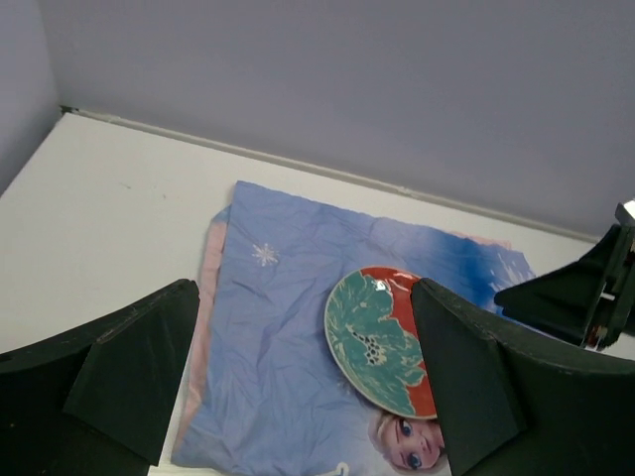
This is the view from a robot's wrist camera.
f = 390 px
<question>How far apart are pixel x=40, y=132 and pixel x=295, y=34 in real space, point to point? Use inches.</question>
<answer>About 16.1 in</answer>
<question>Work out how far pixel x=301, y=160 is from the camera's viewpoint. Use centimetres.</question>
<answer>About 72.6 cm</answer>
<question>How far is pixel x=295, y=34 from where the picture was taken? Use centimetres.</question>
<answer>About 55.7 cm</answer>
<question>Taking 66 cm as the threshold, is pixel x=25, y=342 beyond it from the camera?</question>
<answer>No</answer>
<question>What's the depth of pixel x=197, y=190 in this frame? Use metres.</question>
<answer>About 0.584 m</answer>
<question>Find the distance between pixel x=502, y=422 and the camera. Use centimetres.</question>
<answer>About 7.9 cm</answer>
